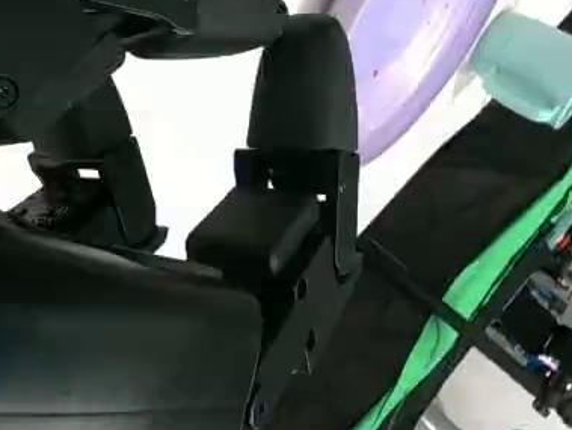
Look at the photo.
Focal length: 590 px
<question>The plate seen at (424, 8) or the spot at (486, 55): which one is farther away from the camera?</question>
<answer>spot at (486, 55)</answer>
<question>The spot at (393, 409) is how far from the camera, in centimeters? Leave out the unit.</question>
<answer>103.2</answer>
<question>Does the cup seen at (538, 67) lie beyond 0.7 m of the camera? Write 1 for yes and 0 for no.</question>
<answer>0</answer>
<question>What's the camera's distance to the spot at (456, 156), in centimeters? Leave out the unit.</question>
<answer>99.9</answer>
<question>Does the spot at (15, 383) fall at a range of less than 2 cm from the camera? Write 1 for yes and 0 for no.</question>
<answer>0</answer>
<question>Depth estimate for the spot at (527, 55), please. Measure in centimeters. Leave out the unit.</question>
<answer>49.9</answer>
